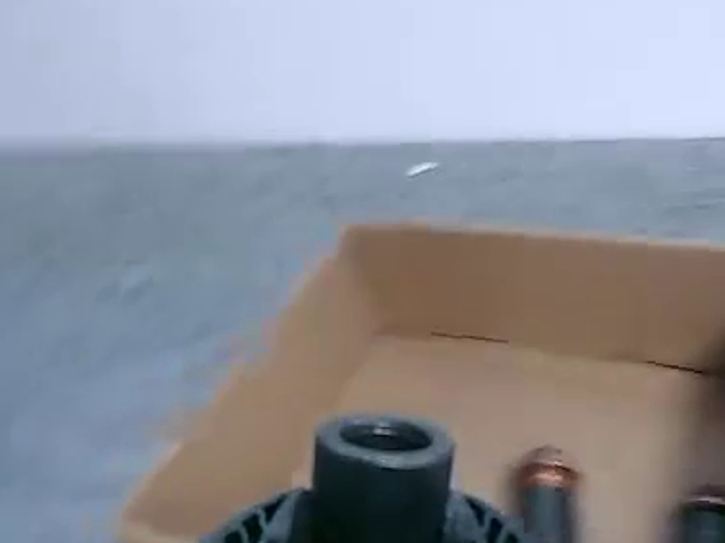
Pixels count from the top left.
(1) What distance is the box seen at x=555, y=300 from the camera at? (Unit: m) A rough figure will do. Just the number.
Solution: 0.30
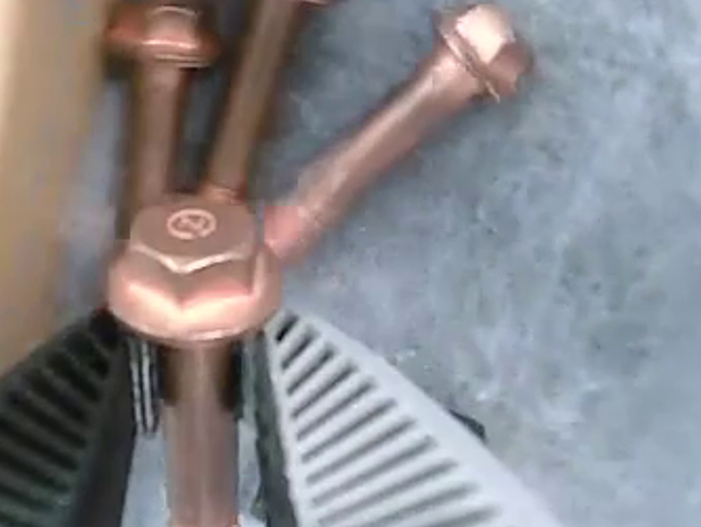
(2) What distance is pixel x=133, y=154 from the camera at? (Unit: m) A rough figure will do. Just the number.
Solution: 0.16
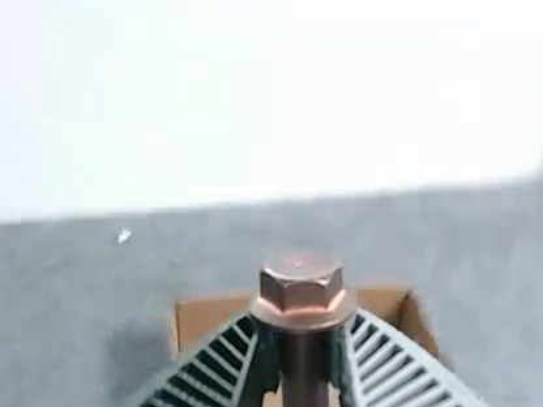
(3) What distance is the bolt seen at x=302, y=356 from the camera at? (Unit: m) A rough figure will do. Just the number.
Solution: 0.12
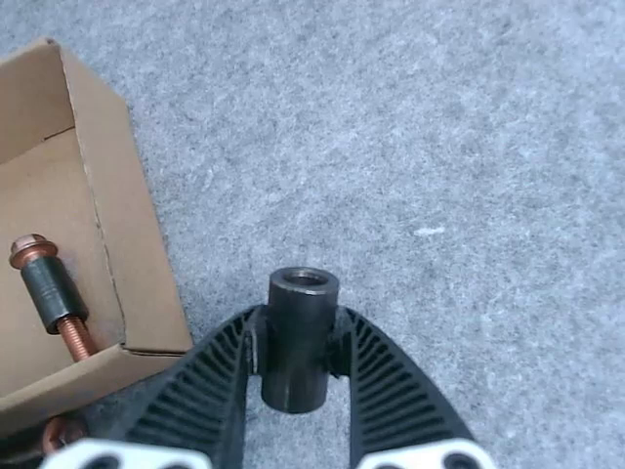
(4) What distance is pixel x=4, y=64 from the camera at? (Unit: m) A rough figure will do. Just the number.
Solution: 0.20
